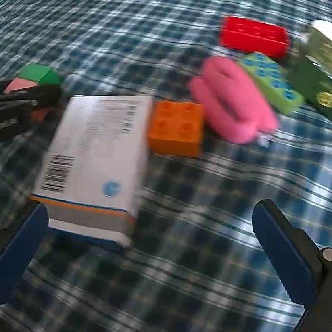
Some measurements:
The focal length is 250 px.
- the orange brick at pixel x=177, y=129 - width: 3.6 centimeters.
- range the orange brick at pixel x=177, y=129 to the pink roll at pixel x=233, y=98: 4.9 centimeters.
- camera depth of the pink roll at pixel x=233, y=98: 17.2 centimeters.
